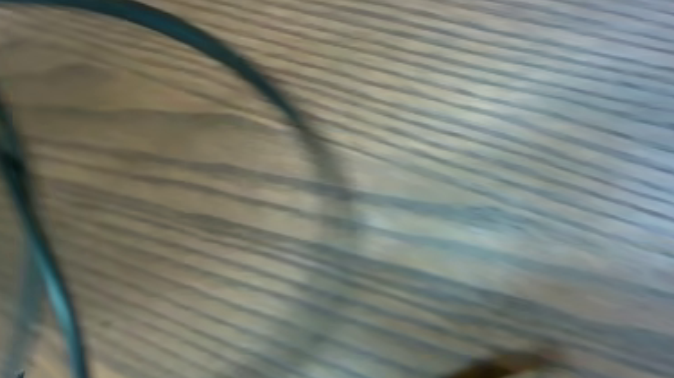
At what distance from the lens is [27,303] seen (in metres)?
0.25

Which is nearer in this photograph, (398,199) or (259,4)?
(398,199)

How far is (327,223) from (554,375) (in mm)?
84

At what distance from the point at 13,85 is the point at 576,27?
235mm

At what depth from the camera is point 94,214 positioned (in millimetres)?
240

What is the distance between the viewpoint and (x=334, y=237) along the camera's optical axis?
20.6 centimetres

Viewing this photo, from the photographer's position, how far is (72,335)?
0.24 meters

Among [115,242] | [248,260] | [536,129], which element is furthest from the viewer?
[115,242]

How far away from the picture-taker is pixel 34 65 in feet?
0.84

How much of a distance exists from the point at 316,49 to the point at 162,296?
0.11 metres

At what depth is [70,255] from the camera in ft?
0.80

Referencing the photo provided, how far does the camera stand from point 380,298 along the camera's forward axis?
0.654ft

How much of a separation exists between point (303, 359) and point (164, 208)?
3.22 inches

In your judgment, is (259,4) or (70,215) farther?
(70,215)

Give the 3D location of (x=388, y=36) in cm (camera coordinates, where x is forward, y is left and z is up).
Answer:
(20.5, -1.6, 5.1)

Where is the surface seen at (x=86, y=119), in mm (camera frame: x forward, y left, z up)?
(245, 110, 31)

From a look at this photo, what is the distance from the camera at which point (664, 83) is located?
0.588 ft

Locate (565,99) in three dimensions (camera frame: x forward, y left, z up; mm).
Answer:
(187, -66, 26)

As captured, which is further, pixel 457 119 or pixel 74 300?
pixel 74 300

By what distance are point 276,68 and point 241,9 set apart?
2.9cm

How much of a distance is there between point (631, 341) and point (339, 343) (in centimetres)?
8.6

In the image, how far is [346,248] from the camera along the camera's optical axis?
0.20m

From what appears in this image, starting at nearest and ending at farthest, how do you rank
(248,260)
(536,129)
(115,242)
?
(536,129) < (248,260) < (115,242)
